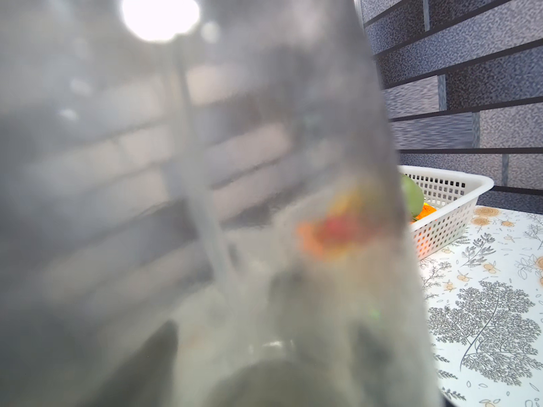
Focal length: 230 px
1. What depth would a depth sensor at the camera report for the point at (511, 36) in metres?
Approx. 0.45 meters.
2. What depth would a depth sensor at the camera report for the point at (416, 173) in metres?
Approx. 0.56 meters.
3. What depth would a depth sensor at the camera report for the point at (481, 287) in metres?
Approx. 0.36 meters.
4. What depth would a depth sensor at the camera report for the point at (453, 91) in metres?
Approx. 0.56 meters.
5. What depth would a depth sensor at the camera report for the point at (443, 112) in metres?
Approx. 0.59 meters.
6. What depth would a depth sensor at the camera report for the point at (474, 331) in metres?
Approx. 0.31 meters.
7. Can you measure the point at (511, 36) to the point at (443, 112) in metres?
Approx. 0.17 meters.
